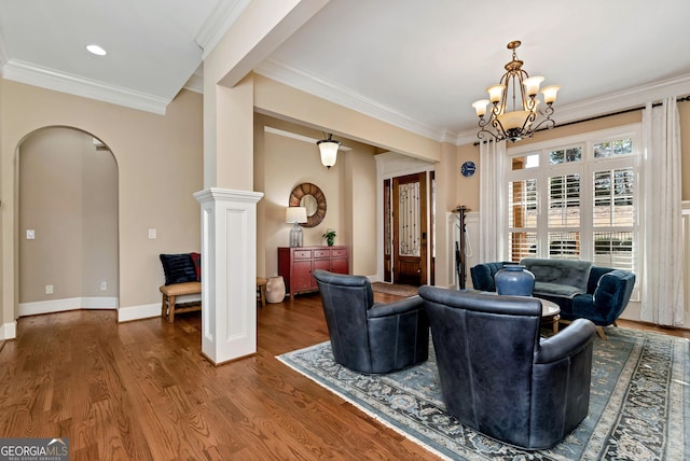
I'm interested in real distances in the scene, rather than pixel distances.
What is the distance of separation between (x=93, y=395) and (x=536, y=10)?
4349 mm

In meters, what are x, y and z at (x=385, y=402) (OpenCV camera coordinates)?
(0.27, 1.13, 2.05)

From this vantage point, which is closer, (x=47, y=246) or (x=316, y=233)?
(x=47, y=246)

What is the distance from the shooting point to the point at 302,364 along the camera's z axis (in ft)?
8.66

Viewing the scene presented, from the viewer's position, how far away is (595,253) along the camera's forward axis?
4273 millimetres

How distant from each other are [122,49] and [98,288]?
3486 millimetres

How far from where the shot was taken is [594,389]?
2246 millimetres

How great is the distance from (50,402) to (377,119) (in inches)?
168

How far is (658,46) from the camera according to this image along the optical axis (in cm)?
300

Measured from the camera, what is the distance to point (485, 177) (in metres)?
5.25

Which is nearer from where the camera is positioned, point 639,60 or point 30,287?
point 639,60

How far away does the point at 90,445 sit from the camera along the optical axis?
1638mm

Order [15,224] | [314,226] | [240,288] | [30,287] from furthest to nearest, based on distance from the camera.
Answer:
[314,226] > [30,287] > [15,224] > [240,288]

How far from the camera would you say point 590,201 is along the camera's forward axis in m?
4.31

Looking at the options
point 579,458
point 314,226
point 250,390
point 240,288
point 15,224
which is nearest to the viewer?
point 579,458

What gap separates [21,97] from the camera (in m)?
3.26

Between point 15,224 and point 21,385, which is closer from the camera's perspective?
point 21,385

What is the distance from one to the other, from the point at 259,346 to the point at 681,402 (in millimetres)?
3232

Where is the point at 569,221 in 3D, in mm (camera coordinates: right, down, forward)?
(3227, -132, 4488)

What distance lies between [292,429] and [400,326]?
1035 mm

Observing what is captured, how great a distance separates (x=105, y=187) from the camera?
472 centimetres

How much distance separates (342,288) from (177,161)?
3.33 m

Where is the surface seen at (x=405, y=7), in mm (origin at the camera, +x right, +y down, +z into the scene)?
(470, -1726, 2412)
